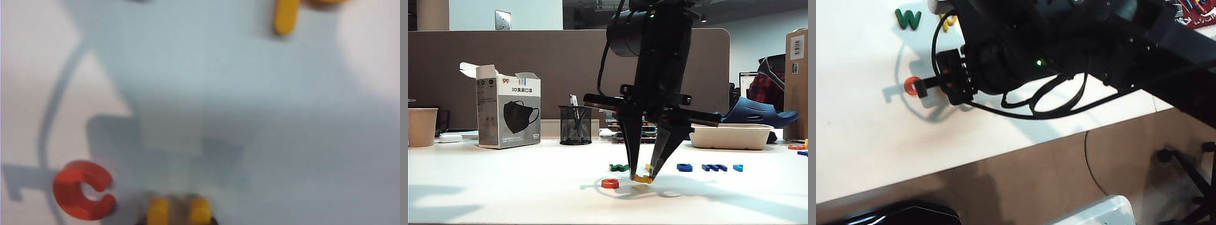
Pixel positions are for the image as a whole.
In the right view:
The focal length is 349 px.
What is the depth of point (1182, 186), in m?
1.949
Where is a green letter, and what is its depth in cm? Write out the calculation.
Location: (909, 17)
Opposite edges: (906, 29), (908, 9)
Apparent span = sqrt((908 - 906)^2 + (29 - 9)^2) = 20 px
Real span: about 2.5 cm
Depth = focal length * real span / apparent span = 349 * 2.5 / 20 = 43.6 cm
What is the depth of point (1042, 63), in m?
0.302
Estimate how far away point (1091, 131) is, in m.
1.653
